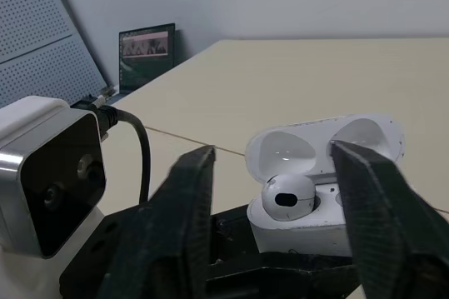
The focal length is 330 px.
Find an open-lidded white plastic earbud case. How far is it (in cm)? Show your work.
Location: (291, 149)
Opposite edges: (324, 119), (328, 254)
Span in pixels = sqrt((328 - 324)^2 + (254 - 119)^2) = 135 px
True span ≈ 4.2 cm
Depth = focal length * true span / span in pixels = 330 * 4.2 / 135 = 10.3 cm
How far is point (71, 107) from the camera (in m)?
0.130
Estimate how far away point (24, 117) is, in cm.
10.8
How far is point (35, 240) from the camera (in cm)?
10.1
